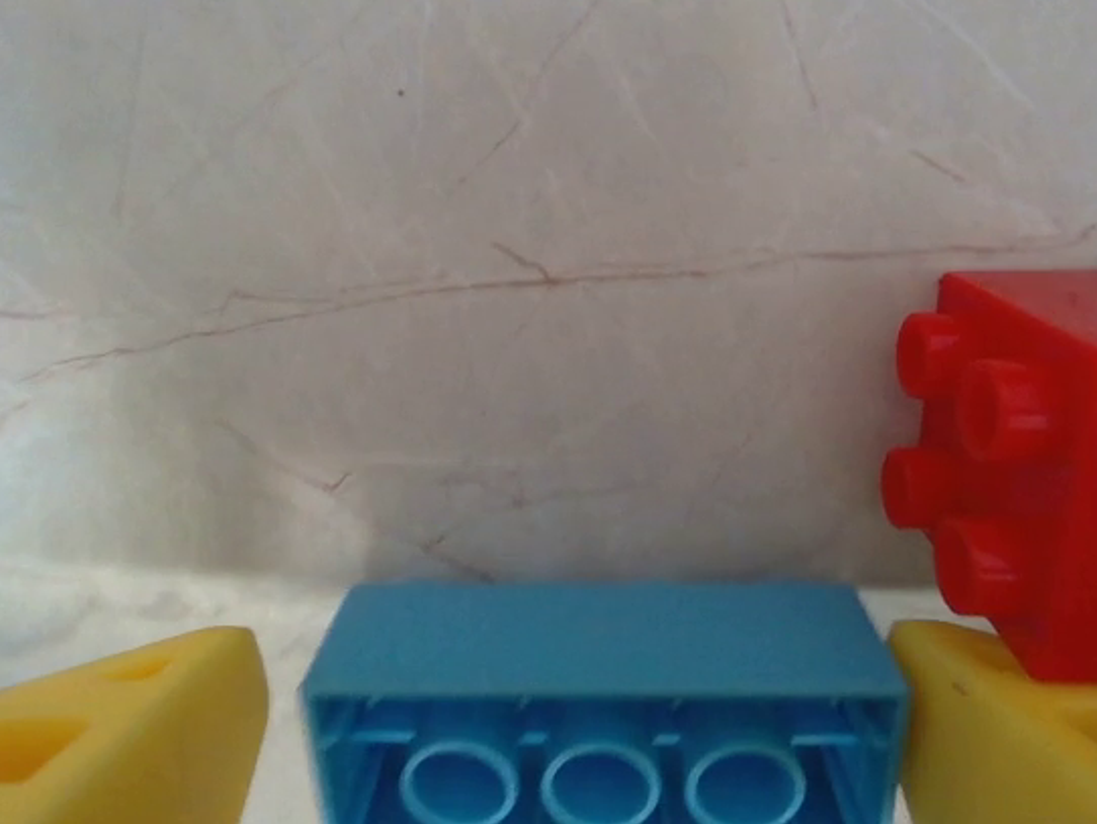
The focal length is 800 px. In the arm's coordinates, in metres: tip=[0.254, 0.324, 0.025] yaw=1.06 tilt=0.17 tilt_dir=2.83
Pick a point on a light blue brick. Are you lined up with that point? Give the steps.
Light blue brick: at (598, 689)
Where the gripper would land: (570, 665)
Error right in the image ≈ 0.003 m
Error up in the image ≈ 0.006 m, ignoring height (the point only appears below the landing spot because of the viewpoint)
Image right, in the arm's axes = (cos(yaw), sin(yaw)) = (cos(1.06), sin(1.06)) = (0.489, 0.872)
Image up, in the arm's axes = (-sin(yaw), cos(yaw)) = (-0.872, 0.489)
Move = error right * image right + error up * image up = 0.003 * (0.489, 0.872) + 0.006 * (-0.872, 0.489) = (-0.004, 0.006) m
Target = tip + move = (0.254, 0.324) + (-0.004, 0.006) = (0.250, 0.330) m
Distance to move = sqrt((-0.004)^2 + 0.006^2) = 0.007 m
Lined up (within 0.02 m)? 0.007 < 0.02, so yes
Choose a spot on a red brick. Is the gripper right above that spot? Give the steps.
Red brick: at (1083, 486)
Where the gripper would land: (570, 665)
Error right in the image ≈ 0.043 m
Error up in the image ≈ 0.032 m
Image right, in the arm's axes = (cos(yaw), sin(yaw)) = (cos(1.06), sin(1.06)) = (0.489, 0.872)
Image up, in the arm's axes = (-sin(yaw), cos(yaw)) = (-0.872, 0.489)
Move = error right * image right + error up * image up = 0.043 * (0.489, 0.872) + 0.032 * (-0.872, 0.489) = (-0.007, 0.053) m
Target = tip + move = (0.254, 0.324) + (-0.007, 0.053) = (0.247, 0.377) m
Distance to move = sqrt((-0.007)^2 + 0.053^2) = 0.053 m
Lined up (within 0.02 m)? 0.053 >= 0.02, so no
